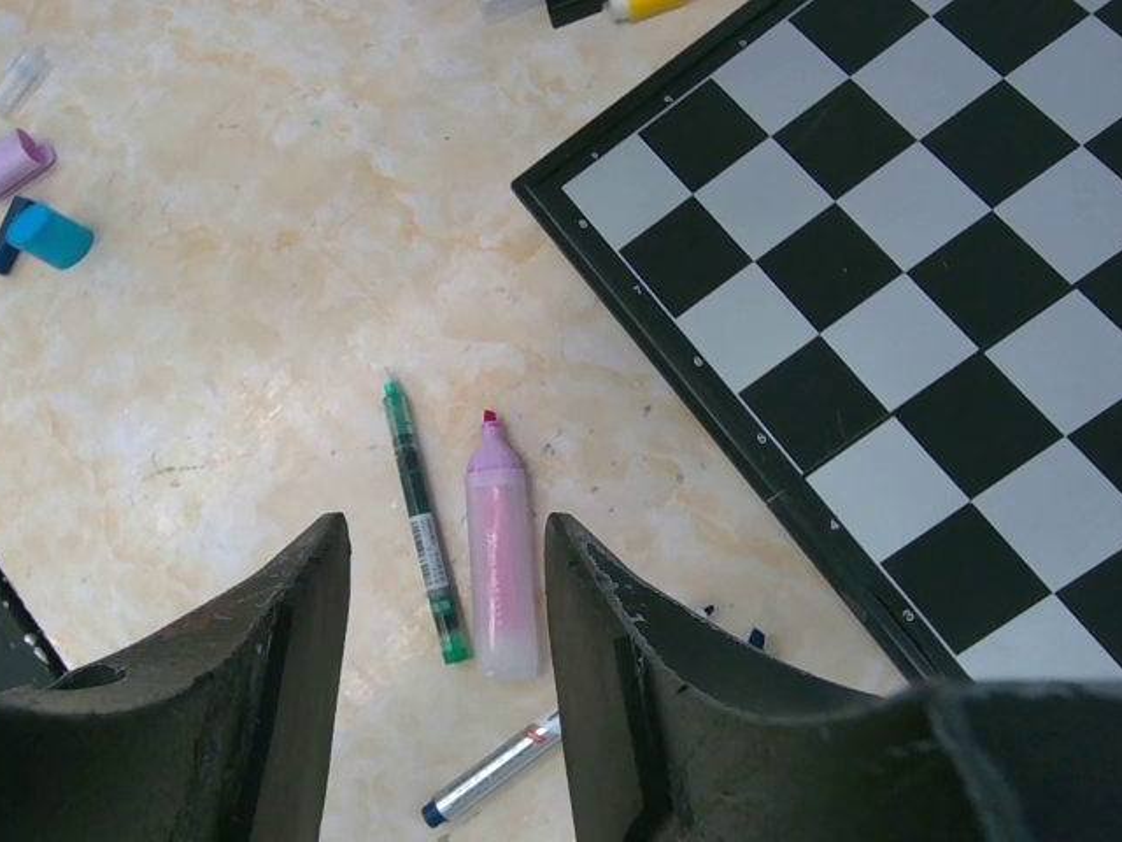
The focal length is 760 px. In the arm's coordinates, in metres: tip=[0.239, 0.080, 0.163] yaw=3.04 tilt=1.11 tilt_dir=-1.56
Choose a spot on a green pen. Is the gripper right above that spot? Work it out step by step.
Green pen: pixel (404, 439)
Where the gripper would land: (548, 566)
Error right in the image ≈ -0.058 m
Error up in the image ≈ 0.051 m
Image right, in the arm's axes = (cos(yaw), sin(yaw)) = (cos(3.04), sin(3.04)) = (-0.995, 0.101)
Image up, in the arm's axes = (-sin(yaw), cos(yaw)) = (-0.101, -0.995)
Move = error right × image right + error up × image up = -0.058 × (-0.995, 0.101) + 0.051 × (-0.101, -0.995) = (0.053, -0.057) m
New position = tip + move = (0.239, 0.080) + (0.053, -0.057) = (0.292, 0.023) m
Distance to move = √(0.053² + (-0.057)²) = 0.078 m
Lined up (within 0.02 m)? 0.078 ≥ 0.02, so no
